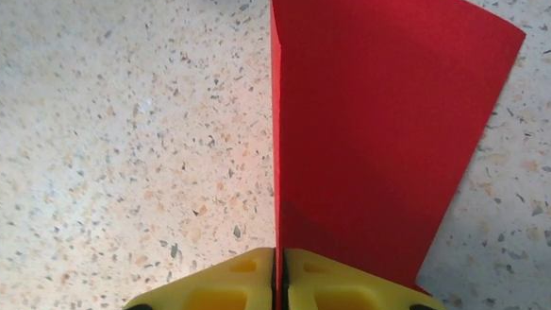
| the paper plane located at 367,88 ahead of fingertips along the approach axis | 6.5 centimeters |
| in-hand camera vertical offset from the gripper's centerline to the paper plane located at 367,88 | 2.4 centimeters up |
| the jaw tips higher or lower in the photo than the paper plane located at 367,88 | lower |
